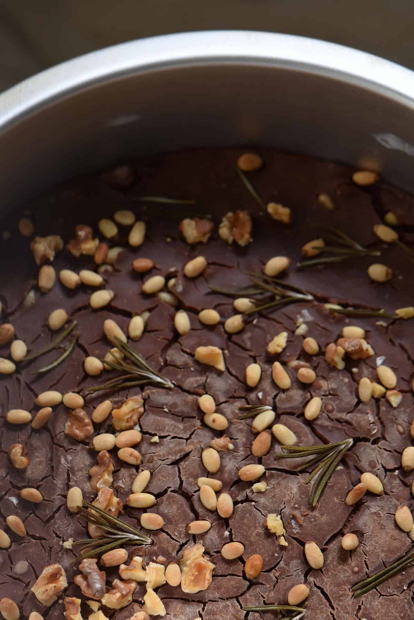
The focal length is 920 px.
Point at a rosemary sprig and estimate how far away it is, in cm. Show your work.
Location: (131, 371)
Opposite edges: (86, 389), (169, 380)
Size in pixels = √((169 - 86)² + (389 - 380)²) = 83 px
Actual size ≈ 3.4 cm
Distance from the camera = focal length × actual size / size in pixels = 920 × 3.4 / 83 = 37.7 cm
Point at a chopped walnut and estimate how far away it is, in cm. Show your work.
Location: (195, 570)
Opposite edges: (195, 544), (195, 592)
Size in pixels = 592 - 544 = 48 px
Actual size ≈ 1.9 cm
Distance from the camera = focal length × actual size / size in pixels = 920 × 1.9 / 48 = 36.4 cm
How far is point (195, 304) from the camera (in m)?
0.386
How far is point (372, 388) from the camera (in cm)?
37.2
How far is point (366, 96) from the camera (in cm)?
35.5
